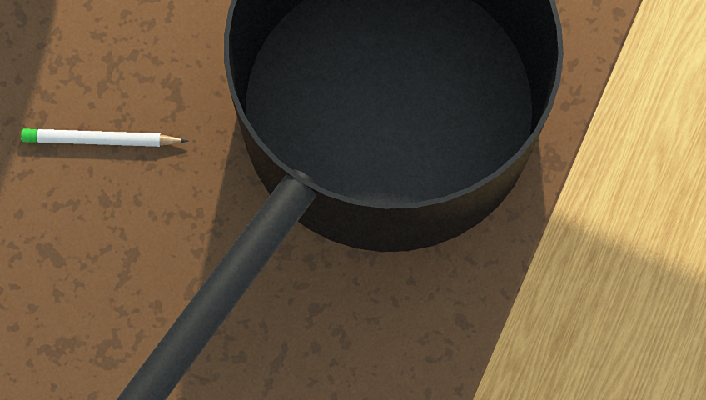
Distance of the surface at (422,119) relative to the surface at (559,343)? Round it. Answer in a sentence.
Measured point to point, the surface at (559,343) and the surface at (422,119) are 76 cm apart.
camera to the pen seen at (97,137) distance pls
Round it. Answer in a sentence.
Seen from the camera, the pen seen at (97,137) lies at a depth of 103 cm.
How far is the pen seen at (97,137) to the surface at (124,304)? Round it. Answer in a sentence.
distance from the pen seen at (97,137) to the surface at (124,304) is roughly 11 cm
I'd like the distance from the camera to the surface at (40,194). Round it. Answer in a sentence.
The surface at (40,194) appears at a camera distance of 103 cm.
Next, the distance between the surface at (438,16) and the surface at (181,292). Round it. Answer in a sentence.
From the surface at (438,16) to the surface at (181,292) it is 25 cm.
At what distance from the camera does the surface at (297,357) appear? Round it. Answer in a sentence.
The distance from the camera to the surface at (297,357) is 100 cm.
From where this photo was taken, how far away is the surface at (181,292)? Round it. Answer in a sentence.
The camera depth at the surface at (181,292) is 101 cm.
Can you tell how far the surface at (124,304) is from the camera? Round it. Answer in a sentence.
The distance between the lens and the surface at (124,304) is 101 cm.
